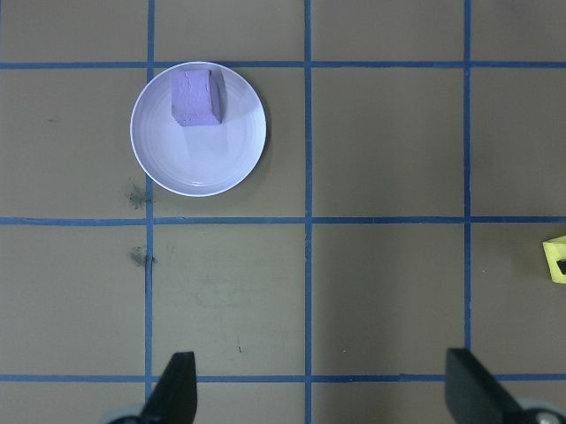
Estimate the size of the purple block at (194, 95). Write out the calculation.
Physical size ≈ 7.4 cm
Endpoints: (193, 70), (196, 124)
Apparent size = √((196 − 193)² + (124 − 70)²) = 54 px
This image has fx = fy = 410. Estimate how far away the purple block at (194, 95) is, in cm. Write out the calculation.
Depth = focal length × physical size / apparent size = 410 × 7.4 / 54 = 56.2 cm
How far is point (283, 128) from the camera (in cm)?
62.4
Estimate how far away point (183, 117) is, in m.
0.566
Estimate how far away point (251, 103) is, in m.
0.612
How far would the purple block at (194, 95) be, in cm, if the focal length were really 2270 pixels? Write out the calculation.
Depth = focal length × physical size / apparent size = 2270 × 7.4 / 54 = 311.1 cm
